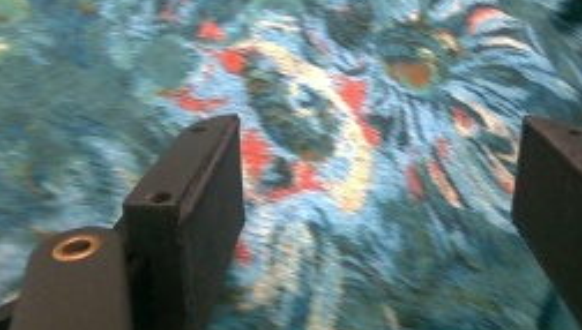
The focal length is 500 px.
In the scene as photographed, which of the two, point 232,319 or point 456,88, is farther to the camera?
point 456,88

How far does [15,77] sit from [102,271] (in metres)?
0.083

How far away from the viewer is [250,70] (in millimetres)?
148

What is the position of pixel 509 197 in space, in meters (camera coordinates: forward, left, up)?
(0.142, -0.064, -0.009)

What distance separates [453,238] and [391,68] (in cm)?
6.1

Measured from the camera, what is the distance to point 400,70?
16.2 centimetres

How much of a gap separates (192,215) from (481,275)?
8.4 cm

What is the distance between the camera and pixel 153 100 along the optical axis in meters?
0.134

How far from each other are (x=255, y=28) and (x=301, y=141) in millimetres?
44

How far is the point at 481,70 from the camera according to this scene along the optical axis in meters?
0.168

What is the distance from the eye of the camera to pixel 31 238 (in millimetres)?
109

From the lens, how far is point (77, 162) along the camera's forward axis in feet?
0.395

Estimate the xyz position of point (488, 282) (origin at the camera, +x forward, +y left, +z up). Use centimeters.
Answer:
(12.6, -5.1, -3.0)

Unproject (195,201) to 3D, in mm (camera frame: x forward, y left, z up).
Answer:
(76, 14, -5)

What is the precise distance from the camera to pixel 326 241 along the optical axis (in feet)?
0.404

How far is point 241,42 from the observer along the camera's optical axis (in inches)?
6.04

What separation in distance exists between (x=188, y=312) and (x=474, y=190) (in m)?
0.094

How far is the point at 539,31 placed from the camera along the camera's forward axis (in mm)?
190

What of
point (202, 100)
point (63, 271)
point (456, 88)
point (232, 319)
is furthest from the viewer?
point (456, 88)

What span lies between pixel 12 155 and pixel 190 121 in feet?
0.133

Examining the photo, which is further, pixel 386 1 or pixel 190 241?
pixel 386 1

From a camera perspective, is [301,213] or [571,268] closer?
[571,268]

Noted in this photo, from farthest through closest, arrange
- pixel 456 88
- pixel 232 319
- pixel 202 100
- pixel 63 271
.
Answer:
1. pixel 456 88
2. pixel 202 100
3. pixel 232 319
4. pixel 63 271
